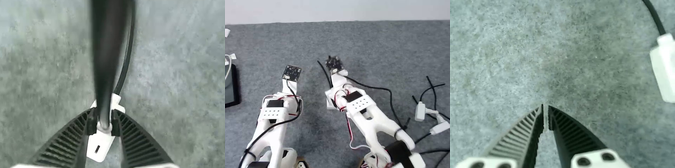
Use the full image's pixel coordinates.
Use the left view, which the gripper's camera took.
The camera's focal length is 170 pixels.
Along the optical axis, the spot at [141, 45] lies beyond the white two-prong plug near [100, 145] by 35mm.
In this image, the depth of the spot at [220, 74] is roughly 164mm.
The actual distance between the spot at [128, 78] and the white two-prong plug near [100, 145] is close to 67mm.
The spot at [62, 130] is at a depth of 101mm.
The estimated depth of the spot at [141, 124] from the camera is 159mm.
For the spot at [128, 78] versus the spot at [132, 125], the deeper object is the spot at [128, 78].
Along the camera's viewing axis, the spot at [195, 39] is 171mm out.
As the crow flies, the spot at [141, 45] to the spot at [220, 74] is 81mm.
